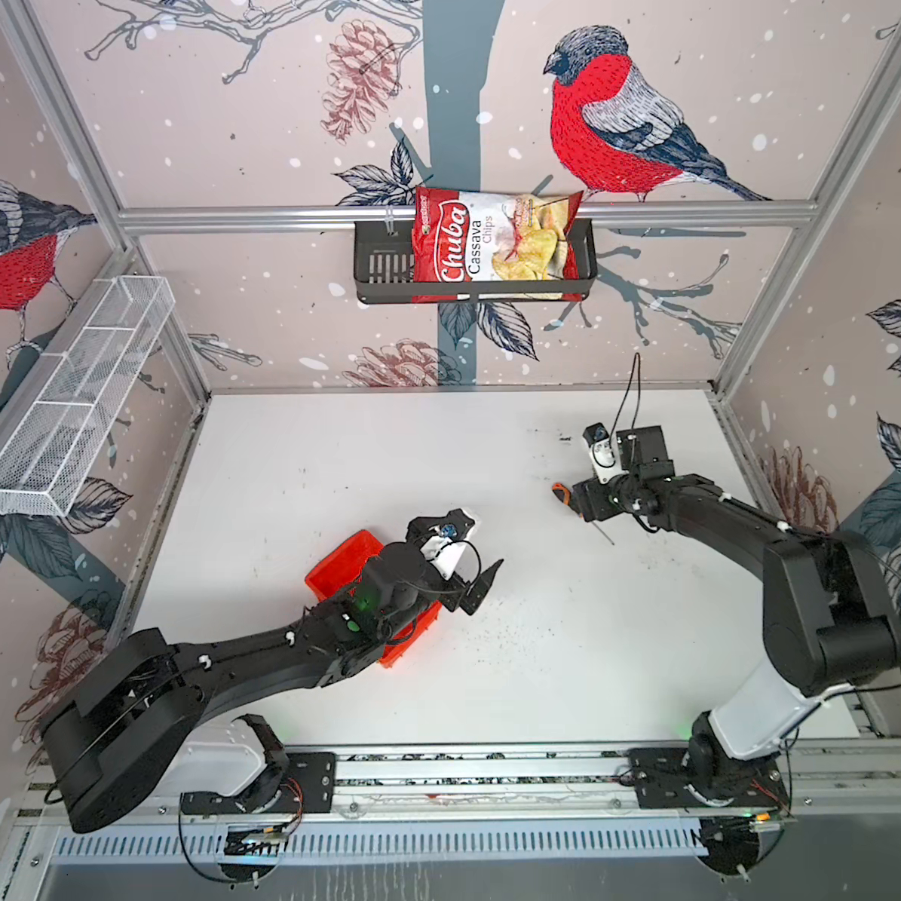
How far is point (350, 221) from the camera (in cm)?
92.5
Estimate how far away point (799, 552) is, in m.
0.494
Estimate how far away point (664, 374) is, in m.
1.252
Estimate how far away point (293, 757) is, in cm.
76.1
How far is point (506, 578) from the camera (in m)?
0.957
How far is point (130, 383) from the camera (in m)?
0.817
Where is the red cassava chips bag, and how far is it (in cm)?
(461, 236), 89.3 cm
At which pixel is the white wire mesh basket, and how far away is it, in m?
(38, 471), 0.707 m
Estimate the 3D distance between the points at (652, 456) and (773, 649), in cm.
30.2
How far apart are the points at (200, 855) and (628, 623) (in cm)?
68.8
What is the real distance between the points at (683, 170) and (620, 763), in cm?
93.5
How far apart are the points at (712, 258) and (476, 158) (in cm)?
48.9
